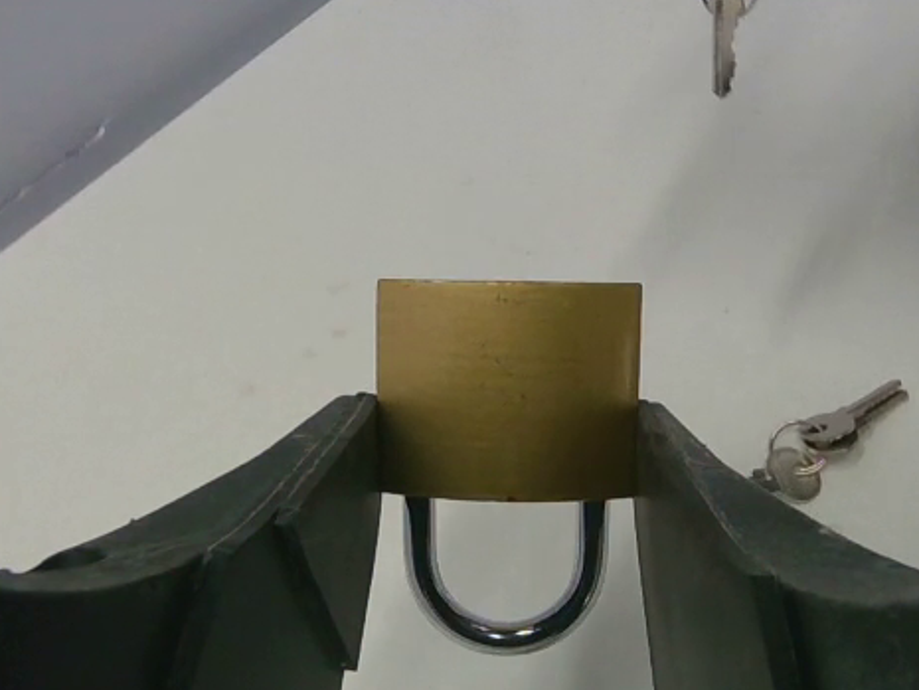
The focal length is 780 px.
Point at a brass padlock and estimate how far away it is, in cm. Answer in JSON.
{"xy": [508, 384], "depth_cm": 13.7}
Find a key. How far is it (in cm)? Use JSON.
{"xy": [726, 42], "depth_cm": 21.8}
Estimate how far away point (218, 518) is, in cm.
8.6
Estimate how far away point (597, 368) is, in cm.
13.7
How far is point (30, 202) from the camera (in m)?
0.505
